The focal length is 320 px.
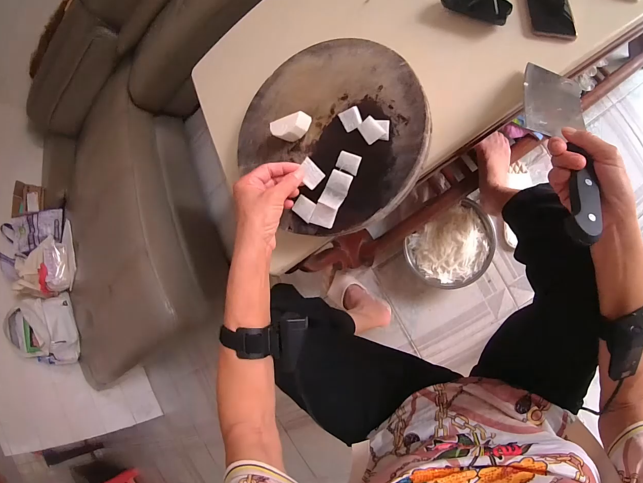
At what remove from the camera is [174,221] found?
1006mm

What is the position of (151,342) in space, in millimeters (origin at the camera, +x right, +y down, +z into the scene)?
(-526, 307, 832)

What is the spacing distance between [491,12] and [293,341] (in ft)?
1.784

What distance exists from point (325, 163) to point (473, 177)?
17.06 inches

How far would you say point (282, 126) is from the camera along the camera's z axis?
0.423m

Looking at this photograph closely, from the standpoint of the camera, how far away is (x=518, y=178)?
0.686 m

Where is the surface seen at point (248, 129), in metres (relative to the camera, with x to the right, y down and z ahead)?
(-0.128, -0.189, 0.506)

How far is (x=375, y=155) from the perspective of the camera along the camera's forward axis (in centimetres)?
38.9

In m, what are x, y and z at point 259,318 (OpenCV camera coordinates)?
(-0.072, 0.087, 0.348)

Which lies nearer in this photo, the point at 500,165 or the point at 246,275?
the point at 246,275

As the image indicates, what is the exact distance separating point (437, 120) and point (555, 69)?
7.96 inches

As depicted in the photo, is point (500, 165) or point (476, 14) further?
point (500, 165)

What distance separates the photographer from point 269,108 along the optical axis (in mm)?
486

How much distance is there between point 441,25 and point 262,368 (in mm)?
547

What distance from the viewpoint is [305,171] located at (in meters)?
0.398

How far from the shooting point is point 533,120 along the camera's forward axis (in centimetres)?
24.7

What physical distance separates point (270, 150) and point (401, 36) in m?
0.282

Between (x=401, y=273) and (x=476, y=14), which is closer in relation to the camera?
(x=476, y=14)

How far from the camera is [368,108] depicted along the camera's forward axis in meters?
0.397

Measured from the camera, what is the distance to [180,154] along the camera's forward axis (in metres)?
1.301

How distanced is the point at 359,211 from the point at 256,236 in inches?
5.36
